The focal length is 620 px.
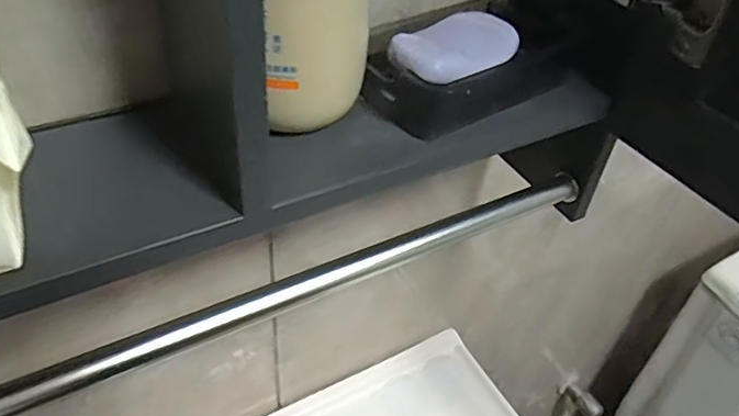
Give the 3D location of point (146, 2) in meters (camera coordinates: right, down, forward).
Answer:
(-0.112, -0.104, 0.317)

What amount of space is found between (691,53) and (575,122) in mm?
89

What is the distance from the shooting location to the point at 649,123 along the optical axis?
37.7cm

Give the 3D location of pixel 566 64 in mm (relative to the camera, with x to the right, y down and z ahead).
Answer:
(131, -96, 409)

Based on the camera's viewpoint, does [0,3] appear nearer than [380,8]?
Yes

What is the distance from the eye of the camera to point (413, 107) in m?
0.36

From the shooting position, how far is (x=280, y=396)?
2.116 ft

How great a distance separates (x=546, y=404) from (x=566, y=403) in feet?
0.58

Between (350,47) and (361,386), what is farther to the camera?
(361,386)

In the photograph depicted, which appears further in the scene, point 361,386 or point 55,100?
point 361,386

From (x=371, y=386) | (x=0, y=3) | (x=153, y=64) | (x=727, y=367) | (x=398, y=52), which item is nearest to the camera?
(x=0, y=3)

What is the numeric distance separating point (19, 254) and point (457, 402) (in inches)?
20.34

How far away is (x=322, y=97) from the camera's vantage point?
0.32 metres

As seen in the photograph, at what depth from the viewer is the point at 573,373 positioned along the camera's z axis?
1.18m

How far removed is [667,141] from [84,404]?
0.48 meters

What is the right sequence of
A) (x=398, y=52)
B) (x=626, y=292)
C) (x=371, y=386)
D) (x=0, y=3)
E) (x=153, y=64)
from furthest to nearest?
(x=626, y=292)
(x=371, y=386)
(x=398, y=52)
(x=153, y=64)
(x=0, y=3)

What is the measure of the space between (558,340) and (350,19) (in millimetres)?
990

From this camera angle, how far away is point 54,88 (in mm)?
315

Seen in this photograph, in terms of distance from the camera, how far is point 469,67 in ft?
1.18

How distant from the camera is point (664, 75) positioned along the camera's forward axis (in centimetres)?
35.5

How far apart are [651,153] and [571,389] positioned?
0.86m

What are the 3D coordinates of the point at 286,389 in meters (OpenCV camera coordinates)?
(-0.084, 0.184, 0.643)

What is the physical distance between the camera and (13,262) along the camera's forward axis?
0.26 m
